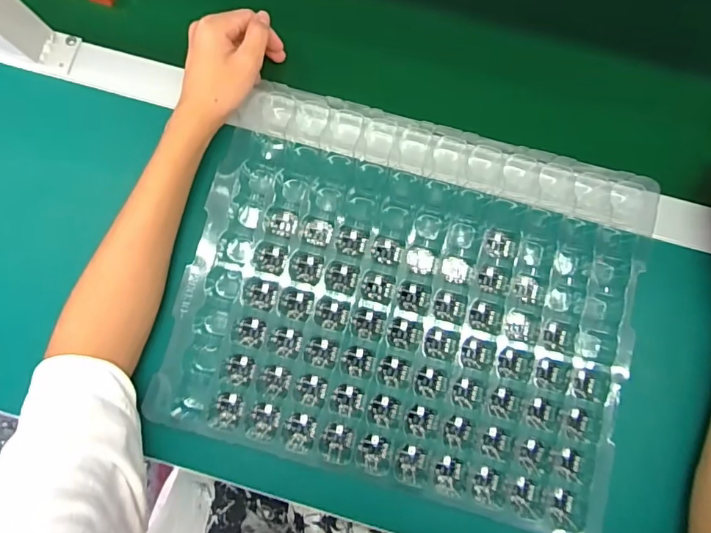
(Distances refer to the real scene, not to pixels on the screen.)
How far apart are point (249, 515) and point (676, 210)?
46.4cm

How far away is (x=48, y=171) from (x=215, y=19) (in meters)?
0.346

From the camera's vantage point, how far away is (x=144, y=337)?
399mm

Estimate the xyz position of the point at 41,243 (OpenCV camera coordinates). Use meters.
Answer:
(-0.390, -0.030, 0.594)

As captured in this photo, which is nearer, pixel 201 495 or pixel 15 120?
pixel 201 495

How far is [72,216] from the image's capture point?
61.2 cm

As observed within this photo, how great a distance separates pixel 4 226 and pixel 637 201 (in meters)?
0.675

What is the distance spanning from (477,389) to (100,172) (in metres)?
0.537

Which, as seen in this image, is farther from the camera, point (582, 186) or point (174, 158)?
point (582, 186)

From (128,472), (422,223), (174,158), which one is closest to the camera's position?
(128,472)

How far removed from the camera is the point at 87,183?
617mm

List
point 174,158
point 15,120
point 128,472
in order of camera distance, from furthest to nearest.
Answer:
point 15,120, point 174,158, point 128,472

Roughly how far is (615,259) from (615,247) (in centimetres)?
1.0

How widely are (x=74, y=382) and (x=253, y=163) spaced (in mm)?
214

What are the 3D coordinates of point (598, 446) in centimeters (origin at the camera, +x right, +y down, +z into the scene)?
(19.1, 14.0, 38.7)

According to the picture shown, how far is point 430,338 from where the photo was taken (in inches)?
16.35

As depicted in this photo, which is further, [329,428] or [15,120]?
[15,120]

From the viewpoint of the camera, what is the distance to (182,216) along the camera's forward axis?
41.8 centimetres

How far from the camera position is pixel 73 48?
446 millimetres

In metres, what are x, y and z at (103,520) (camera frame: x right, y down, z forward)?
(-0.153, 0.154, 0.302)

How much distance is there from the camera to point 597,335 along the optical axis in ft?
1.345

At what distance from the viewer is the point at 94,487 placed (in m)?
0.301

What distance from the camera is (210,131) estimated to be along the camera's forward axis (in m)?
0.402
